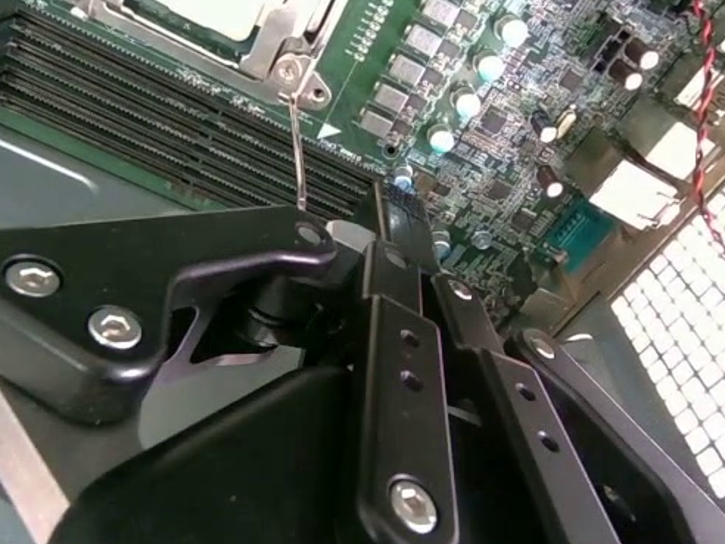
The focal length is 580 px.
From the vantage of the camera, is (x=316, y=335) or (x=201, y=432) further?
(x=316, y=335)

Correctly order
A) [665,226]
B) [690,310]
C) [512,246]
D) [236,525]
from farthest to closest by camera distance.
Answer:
[512,246]
[665,226]
[690,310]
[236,525]

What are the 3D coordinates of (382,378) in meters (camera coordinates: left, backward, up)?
(-0.003, -0.081, -0.015)

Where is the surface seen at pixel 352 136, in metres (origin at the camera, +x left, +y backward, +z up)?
(0.003, -0.205, 0.048)

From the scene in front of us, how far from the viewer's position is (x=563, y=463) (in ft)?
0.269

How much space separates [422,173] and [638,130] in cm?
7.2

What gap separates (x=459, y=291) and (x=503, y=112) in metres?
0.097

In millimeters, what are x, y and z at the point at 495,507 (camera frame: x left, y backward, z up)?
(-18, -79, -31)

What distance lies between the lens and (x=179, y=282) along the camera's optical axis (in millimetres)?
86

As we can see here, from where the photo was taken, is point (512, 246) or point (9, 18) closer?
point (9, 18)

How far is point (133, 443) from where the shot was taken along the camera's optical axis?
0.234ft

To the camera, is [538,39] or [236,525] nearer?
[236,525]

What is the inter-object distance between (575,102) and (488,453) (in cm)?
14.9

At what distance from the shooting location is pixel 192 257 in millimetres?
91

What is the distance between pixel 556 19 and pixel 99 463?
0.588 ft

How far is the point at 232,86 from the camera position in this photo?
0.637 ft

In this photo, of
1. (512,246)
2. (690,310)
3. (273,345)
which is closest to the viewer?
(273,345)

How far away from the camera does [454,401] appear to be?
0.335 feet

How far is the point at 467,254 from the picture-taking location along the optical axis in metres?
0.233

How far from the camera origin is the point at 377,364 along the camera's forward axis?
0.084 m

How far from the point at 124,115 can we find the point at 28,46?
0.036 meters

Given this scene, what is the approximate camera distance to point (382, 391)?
0.259 feet
